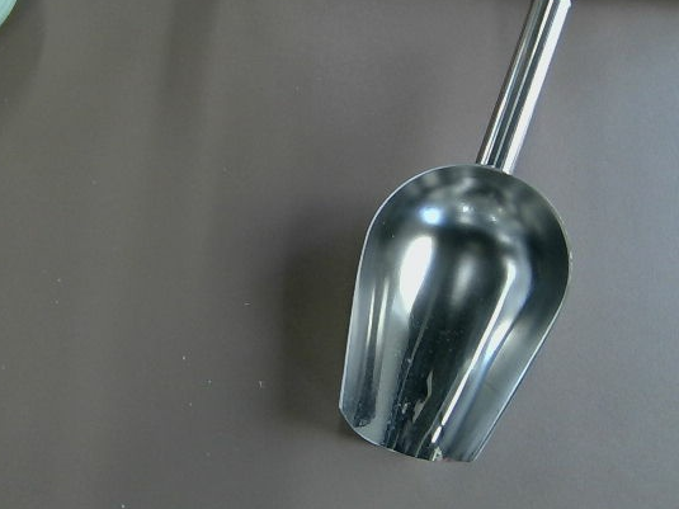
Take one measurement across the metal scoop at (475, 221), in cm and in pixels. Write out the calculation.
True span ~ 8.6 cm
Opposite edges: (385, 201), (566, 243)
Span in the image = sqrt((566 - 385)**2 + (243 - 201)**2) = 186 px
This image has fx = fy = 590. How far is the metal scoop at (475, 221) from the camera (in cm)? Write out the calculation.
Depth = focal length * true span / span in the image = 590 * 8.6 / 186 = 27.3 cm
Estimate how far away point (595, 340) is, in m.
0.306
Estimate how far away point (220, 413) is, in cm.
30.8
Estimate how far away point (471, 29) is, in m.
0.346
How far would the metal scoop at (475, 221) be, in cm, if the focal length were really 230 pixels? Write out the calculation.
Depth = focal length * true span / span in the image = 230 * 8.6 / 186 = 10.6 cm
